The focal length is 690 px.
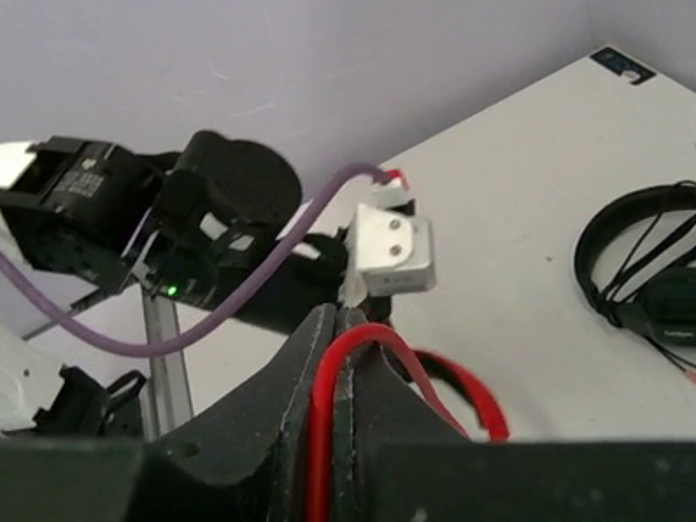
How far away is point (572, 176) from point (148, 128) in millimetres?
522

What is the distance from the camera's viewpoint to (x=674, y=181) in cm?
73.2

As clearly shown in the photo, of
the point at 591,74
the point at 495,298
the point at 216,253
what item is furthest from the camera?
the point at 591,74

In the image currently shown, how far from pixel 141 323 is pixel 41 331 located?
0.175 metres

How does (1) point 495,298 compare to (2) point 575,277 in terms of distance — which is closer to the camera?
(2) point 575,277

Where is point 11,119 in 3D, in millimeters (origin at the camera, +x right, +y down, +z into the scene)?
(-392, -165, 802)

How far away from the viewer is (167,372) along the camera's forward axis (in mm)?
825

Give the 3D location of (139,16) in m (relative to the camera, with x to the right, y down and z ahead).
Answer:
(-0.237, -0.279, 0.779)

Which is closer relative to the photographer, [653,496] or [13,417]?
[653,496]

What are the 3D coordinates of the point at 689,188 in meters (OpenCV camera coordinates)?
(0.333, -0.071, 0.655)

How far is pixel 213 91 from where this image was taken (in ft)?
2.814

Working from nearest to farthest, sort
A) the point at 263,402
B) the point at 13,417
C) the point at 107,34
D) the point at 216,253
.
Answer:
the point at 263,402 → the point at 216,253 → the point at 13,417 → the point at 107,34

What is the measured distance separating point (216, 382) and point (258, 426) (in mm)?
723

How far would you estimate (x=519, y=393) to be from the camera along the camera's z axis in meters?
0.627

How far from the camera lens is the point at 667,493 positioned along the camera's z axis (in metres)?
0.031

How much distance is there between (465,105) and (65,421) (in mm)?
660

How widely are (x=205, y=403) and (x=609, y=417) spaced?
55.7 cm

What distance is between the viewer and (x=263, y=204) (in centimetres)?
37.2

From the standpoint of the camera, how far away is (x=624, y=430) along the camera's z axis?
56.7 centimetres

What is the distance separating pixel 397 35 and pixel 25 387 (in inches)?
23.64

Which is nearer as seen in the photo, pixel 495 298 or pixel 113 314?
pixel 495 298

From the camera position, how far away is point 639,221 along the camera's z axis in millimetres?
702

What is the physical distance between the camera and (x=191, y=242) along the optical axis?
390 mm
